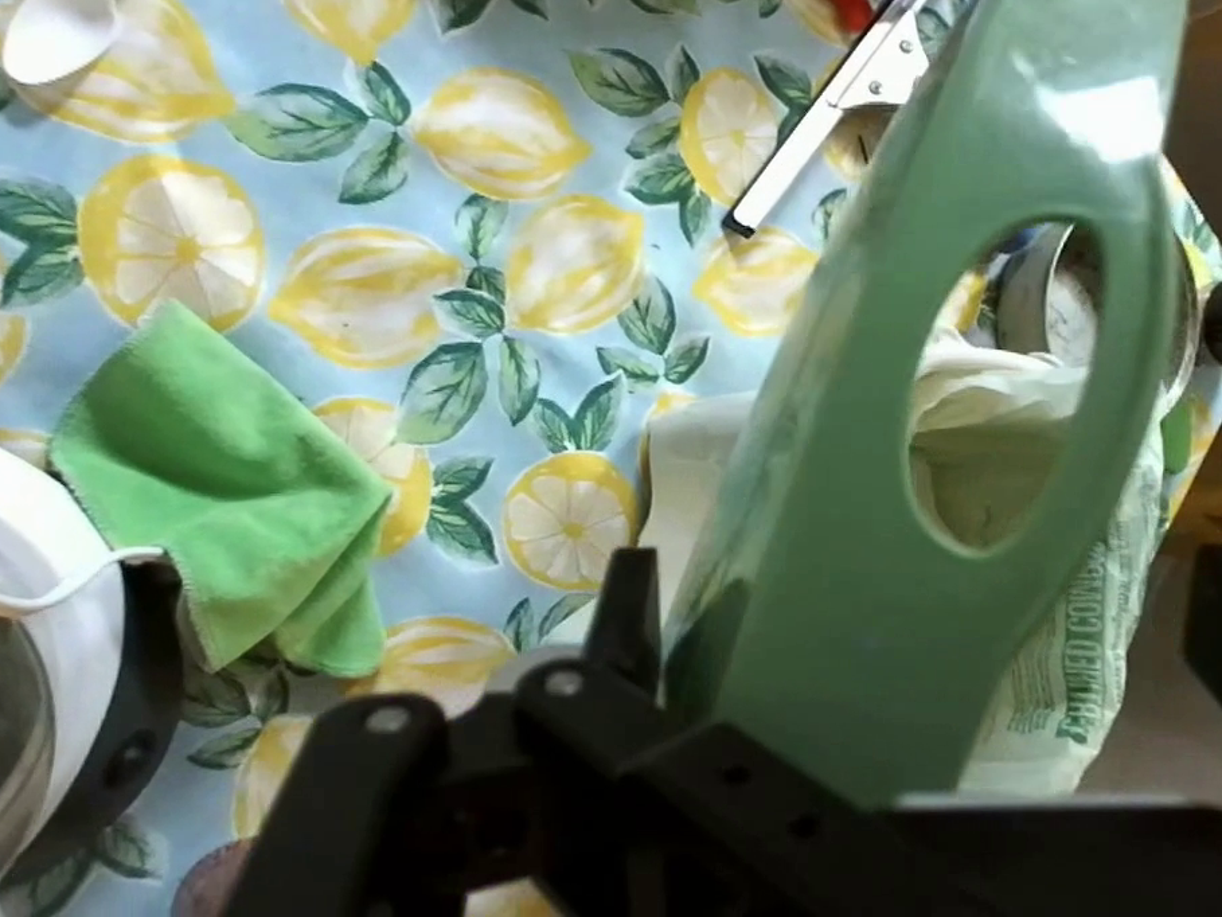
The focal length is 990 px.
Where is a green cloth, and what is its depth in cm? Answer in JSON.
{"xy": [213, 488], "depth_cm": 41.8}
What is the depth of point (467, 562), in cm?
49.6
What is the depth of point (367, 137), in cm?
46.0
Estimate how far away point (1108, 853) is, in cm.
8.7
